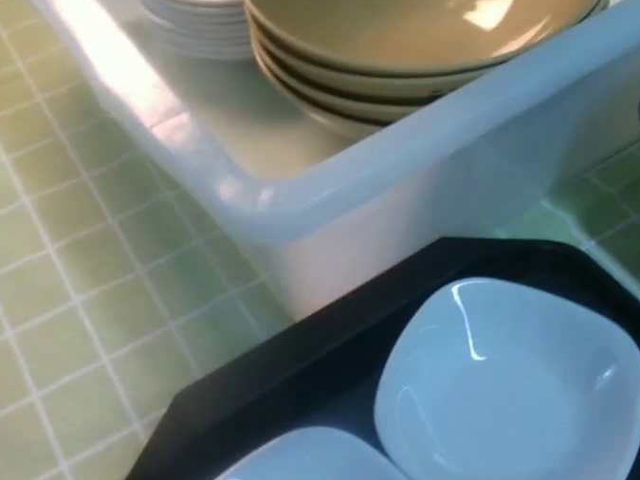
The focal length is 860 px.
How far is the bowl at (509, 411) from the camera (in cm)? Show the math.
Actual span ≈ 13.2 cm
Opposite edges: (387, 361), (637, 449)
Span in the image = sqrt((637 - 387)^2 + (449 - 361)^2) = 265 px
Distance = focal length * actual span / span in the image = 860 * 13.2 / 265 = 42.8 cm
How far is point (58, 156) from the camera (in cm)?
61.4
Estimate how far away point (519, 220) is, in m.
0.54
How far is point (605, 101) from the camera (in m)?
0.50
